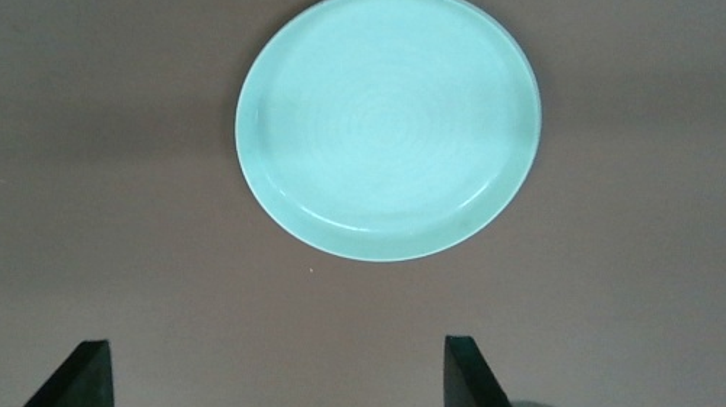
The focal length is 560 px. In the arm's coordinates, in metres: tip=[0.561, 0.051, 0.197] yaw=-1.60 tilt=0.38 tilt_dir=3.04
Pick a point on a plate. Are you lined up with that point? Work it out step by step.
Plate: pixel (387, 119)
Where the gripper would land: (307, 91)
Error right in the image ≈ 0.050 m
Error up in the image ≈ -0.020 m
Image right, in the arm's axes = (cos(yaw), sin(yaw)) = (cos(-1.60), sin(-1.60)) = (-0.029, -1.000)
Image up, in the arm's axes = (-sin(yaw), cos(yaw)) = (1.000, -0.029)
Move = error right · image right + error up · image up = 0.050 · (-0.029, -1.000) + (-0.020) · (1.000, -0.029) = (-0.021, -0.049) m
Target = tip + move = (0.561, 0.051) + (-0.021, -0.049) = (0.540, 0.002) m
Length of the move = √((-0.021)² + (-0.049)²) = 0.053 m
Lined up (within 0.02 m)? 0.053 ≥ 0.02, so no
